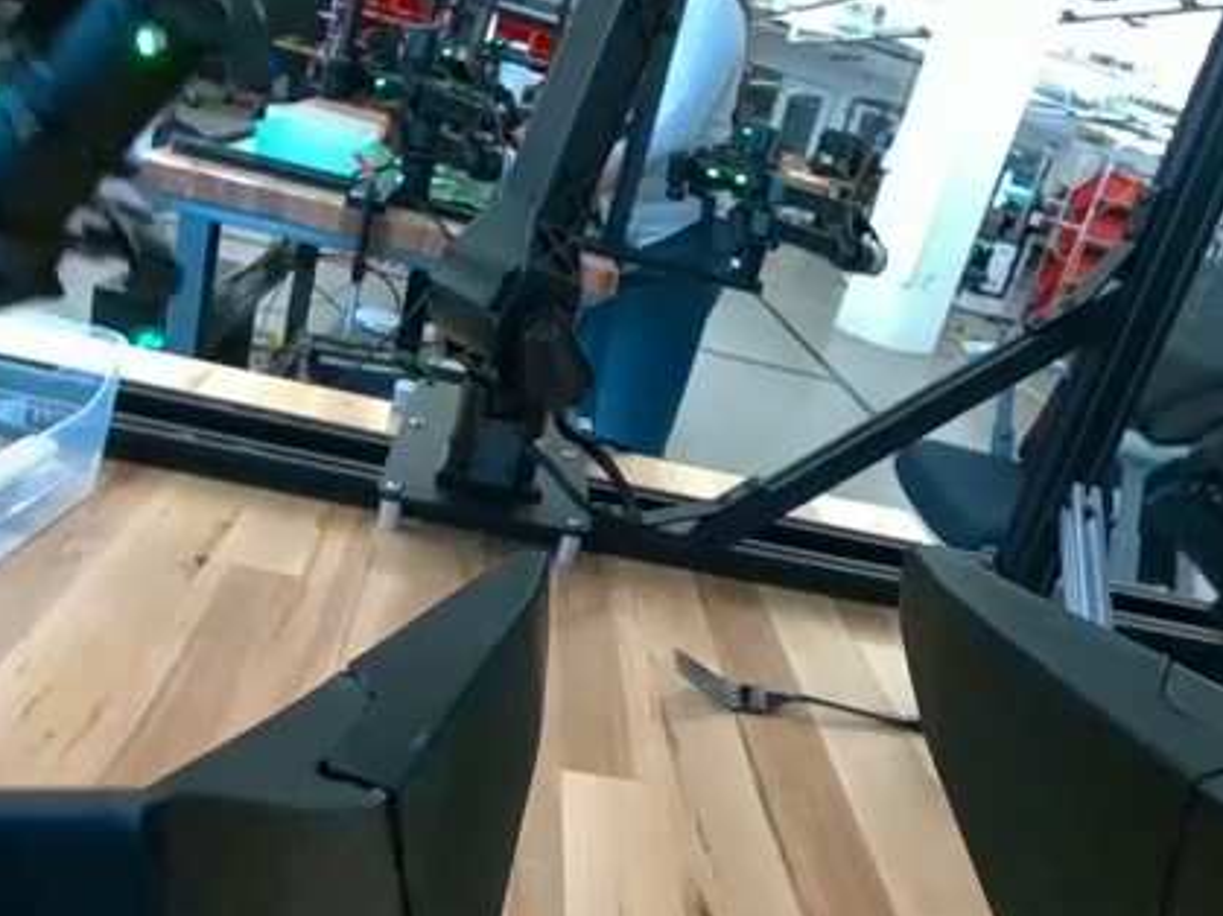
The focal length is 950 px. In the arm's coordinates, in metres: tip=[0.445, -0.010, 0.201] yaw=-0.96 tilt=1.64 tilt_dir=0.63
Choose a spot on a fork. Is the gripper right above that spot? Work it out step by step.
Fork: pixel (742, 698)
Where the gripper would land: below the picture
Gap right in the picture ≈ 0.087 m
Gap up in the picture ≈ 0.323 m
Picture right, in the arm's axes = (cos(yaw), sin(yaw)) = (cos(-0.96), sin(-0.96)) = (0.574, -0.819)
Picture up, in the arm's axes = (-sin(yaw), cos(yaw)) = (0.819, 0.574)
Move = gap right × picture right + gap up × picture up = 0.087 × (0.574, -0.819) + 0.323 × (0.819, 0.574) = (0.314, 0.114) m
Goal = tip + move = (0.445, -0.010) + (0.314, 0.114) = (0.759, 0.104) m
Distance to move = √(0.314² + 0.114²) = 0.334 m
Lined up (within 0.02 m)? 0.334 ≥ 0.02, so no
